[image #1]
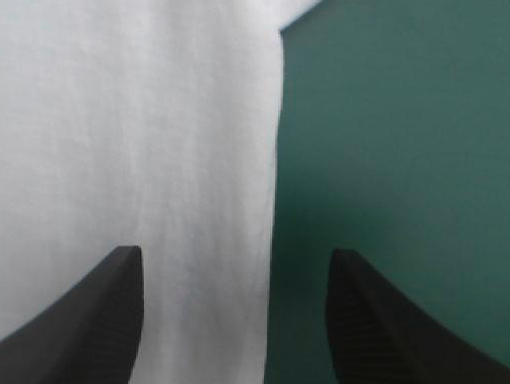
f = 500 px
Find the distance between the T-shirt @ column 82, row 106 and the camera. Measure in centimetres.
13.5
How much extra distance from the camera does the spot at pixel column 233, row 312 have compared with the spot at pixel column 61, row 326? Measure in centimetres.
6.4
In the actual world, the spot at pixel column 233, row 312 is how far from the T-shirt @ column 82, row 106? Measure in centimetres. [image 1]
7.2
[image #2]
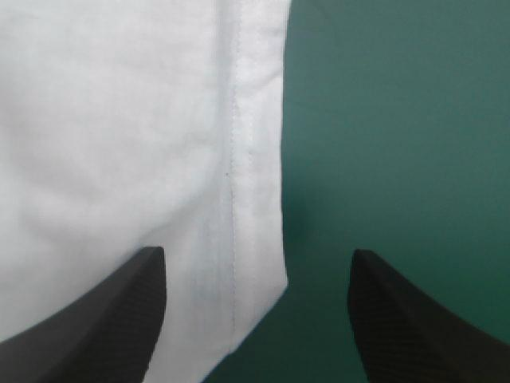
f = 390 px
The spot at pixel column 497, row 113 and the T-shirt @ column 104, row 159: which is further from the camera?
spot at pixel column 497, row 113
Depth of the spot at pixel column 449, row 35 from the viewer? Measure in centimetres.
15.1
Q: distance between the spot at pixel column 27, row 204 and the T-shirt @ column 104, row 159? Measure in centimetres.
2.4
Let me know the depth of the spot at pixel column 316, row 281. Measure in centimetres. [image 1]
14.7
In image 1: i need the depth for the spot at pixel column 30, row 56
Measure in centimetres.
13.2
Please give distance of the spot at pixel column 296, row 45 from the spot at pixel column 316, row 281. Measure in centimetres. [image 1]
6.7
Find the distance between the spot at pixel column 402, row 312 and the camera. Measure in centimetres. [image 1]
9.3
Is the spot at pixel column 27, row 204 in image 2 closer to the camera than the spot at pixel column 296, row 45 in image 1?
yes
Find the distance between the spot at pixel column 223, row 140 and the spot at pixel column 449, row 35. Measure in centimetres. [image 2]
9.5
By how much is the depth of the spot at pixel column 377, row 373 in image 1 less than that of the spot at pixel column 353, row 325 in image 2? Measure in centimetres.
2.5
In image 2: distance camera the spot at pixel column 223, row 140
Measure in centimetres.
13.7
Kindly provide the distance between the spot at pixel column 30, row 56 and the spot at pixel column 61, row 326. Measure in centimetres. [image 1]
8.2
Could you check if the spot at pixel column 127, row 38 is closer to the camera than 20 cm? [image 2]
yes
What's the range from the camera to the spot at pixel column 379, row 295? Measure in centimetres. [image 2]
9.7
